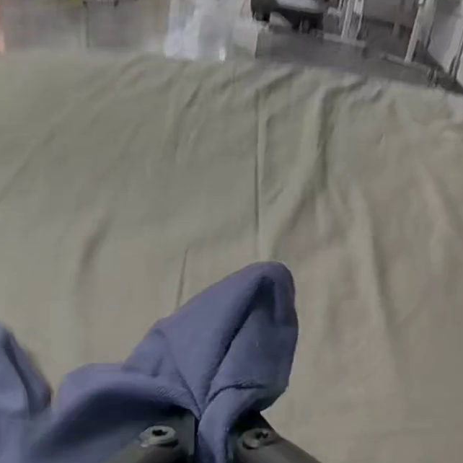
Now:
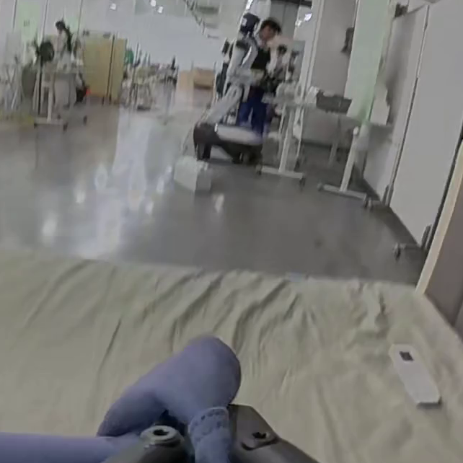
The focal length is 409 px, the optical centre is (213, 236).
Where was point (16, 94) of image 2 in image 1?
out of view
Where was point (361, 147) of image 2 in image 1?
[426, 22]
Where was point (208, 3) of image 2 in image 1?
out of view
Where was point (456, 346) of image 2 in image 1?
out of view
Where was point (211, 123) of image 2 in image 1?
out of view
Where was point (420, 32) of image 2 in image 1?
out of view
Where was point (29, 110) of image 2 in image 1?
out of view
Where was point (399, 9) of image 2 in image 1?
out of view
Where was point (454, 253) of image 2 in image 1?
out of view
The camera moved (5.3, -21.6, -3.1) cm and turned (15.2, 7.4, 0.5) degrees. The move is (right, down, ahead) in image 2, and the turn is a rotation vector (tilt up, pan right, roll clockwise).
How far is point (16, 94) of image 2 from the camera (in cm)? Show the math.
In image 1: out of view, so can't triangulate
Estimated depth: about 575.2 cm
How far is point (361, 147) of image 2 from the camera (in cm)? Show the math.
In image 1: (426, 22)
Lens distortion: too large to triangulate
Estimated depth: about 394.5 cm
